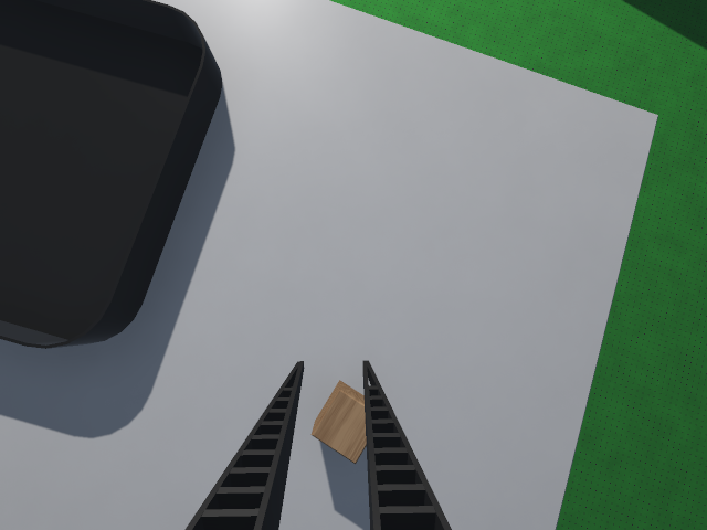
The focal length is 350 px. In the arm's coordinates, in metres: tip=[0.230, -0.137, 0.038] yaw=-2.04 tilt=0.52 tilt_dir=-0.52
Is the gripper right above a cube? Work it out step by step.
Cube: pixel (343, 422)
Spot straight below the gripper: (336, 347)
Gap right in the image ~ 0.004 m
Gap up in the image ~ -0.046 m
Image right, in the arm's axes = (cos(yaw), sin(yaw)) = (cos(-2.04), sin(-2.04)) = (-0.452, -0.892)
Image up, in the arm's axes = (-sin(yaw), cos(yaw)) = (0.892, -0.452)
Move = gap right * image right + gap up * image up = 0.004 * (-0.452, -0.892) + (-0.046) * (0.892, -0.452) = (-0.043, 0.017) m
New position = tip + move = (0.230, -0.137) + (-0.043, 0.017) = (0.187, -0.120) m
Distance to move = sqrt((-0.043)**2 + 0.017**2) = 0.046 m
Lined up (within 0.02 m)? 0.046 >= 0.02, so no
